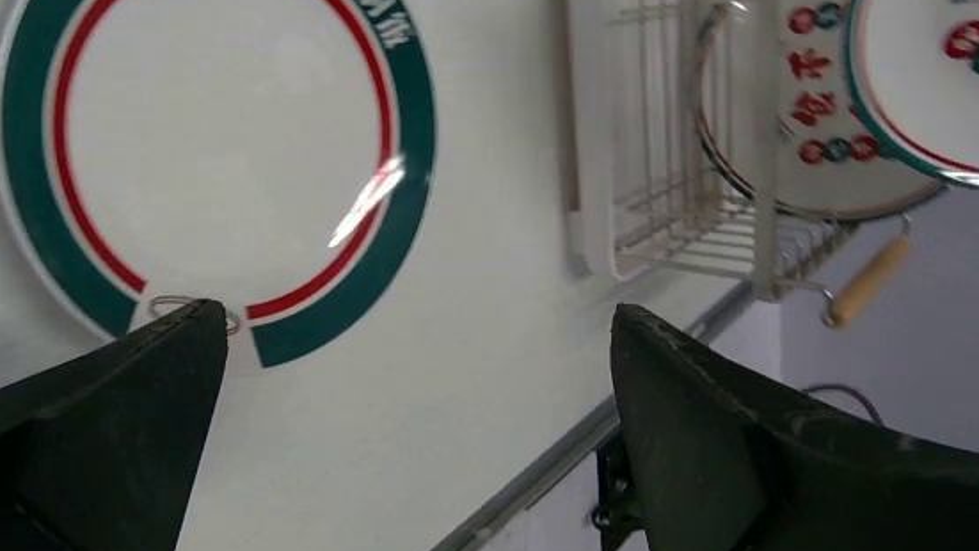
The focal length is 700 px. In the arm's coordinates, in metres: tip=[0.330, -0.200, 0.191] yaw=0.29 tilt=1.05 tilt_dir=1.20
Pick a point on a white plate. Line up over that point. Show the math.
White plate: pixel (937, 18)
Going straight down, the gripper lands at: (112, 247)
Error right in the image ≈ 0.285 m
Error up in the image ≈ 0.094 m
Image right, in the arm's axes = (cos(yaw), sin(yaw)) = (cos(0.29), sin(0.29)) = (0.958, 0.286)
Image up, in the arm's axes = (-sin(yaw), cos(yaw)) = (-0.286, 0.958)
Move = error right · image right + error up · image up = 0.285 · (0.958, 0.286) + 0.094 · (-0.286, 0.958) = (0.246, 0.172) m
Target = tip + move = (0.330, -0.200) + (0.246, 0.172) = (0.576, -0.028) m
Length of the move = √(0.246² + 0.172²) = 0.300 m
Lined up before the move (within 0.02 m)? 0.300 ≥ 0.02, so no
